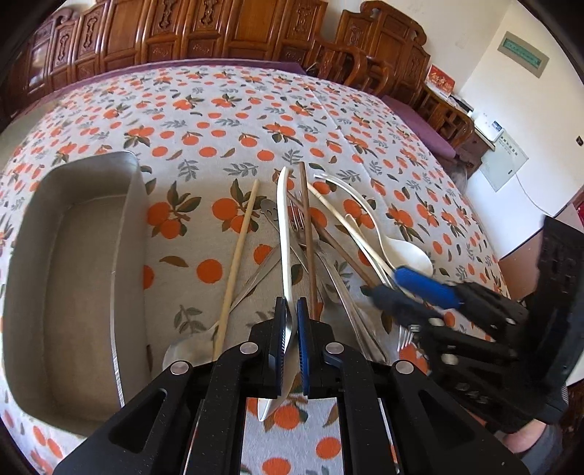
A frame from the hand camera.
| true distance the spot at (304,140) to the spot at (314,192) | 11 cm |
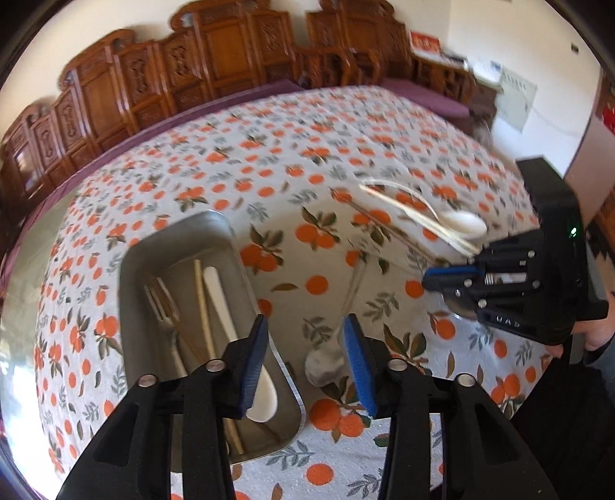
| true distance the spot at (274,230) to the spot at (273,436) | 21 cm |
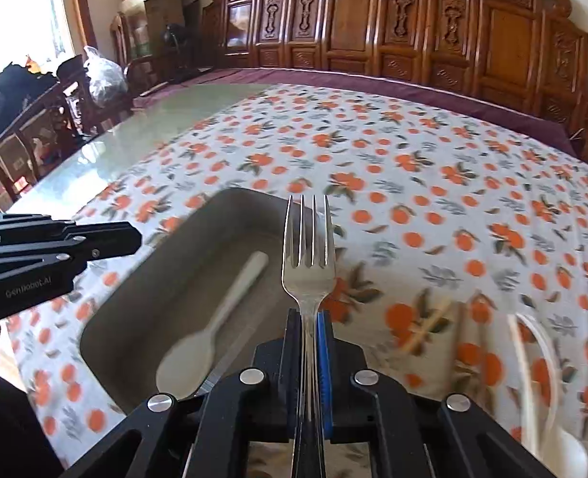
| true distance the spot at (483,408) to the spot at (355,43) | 140 cm |
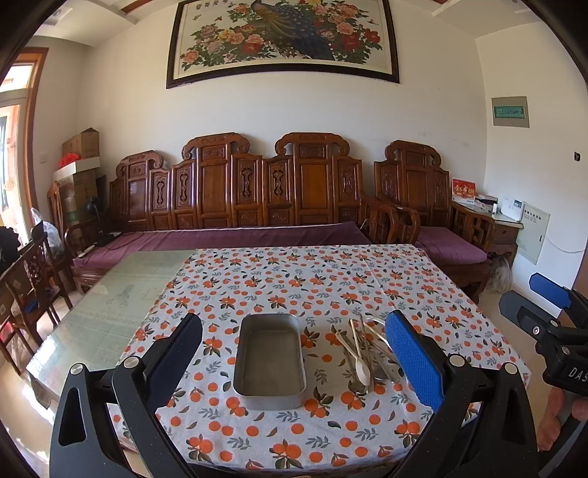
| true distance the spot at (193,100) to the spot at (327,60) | 103 cm |
